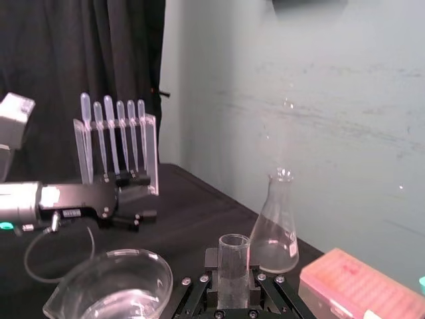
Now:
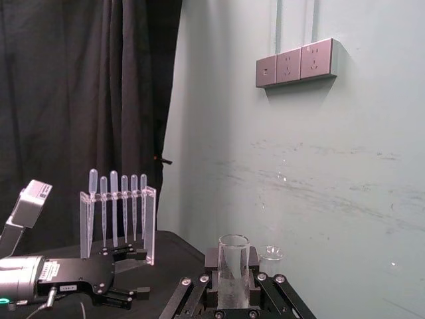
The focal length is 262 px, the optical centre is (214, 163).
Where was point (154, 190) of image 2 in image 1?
[153, 117]
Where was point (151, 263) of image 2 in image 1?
[156, 193]
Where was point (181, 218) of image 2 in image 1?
[183, 153]
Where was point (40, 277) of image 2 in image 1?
[40, 202]
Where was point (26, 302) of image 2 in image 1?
[32, 227]
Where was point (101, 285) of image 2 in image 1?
[106, 209]
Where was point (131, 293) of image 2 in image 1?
[137, 216]
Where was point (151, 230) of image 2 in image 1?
[153, 160]
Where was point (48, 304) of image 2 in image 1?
[53, 228]
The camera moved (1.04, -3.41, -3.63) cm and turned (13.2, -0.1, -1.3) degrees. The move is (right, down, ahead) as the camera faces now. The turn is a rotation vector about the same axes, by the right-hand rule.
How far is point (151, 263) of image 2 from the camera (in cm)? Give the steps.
Match in image 1: (156, 193)
Lens distortion: small
Without the rotation = (156, 193) rotated by (-13.2, 0.1, 1.3) degrees = (152, 256)
Disparity in y = 256 - 263 = -7 px, too small to triangulate
Estimated depth ~ 67.6 cm
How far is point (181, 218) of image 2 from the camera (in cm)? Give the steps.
Match in image 1: (183, 153)
Lens distortion: small
Without the rotation = (183, 153) rotated by (-13.2, 0.1, 1.3) degrees = (182, 213)
Disparity in y = 213 - 218 = -5 px, too small to triangulate
Estimated depth ~ 147.4 cm
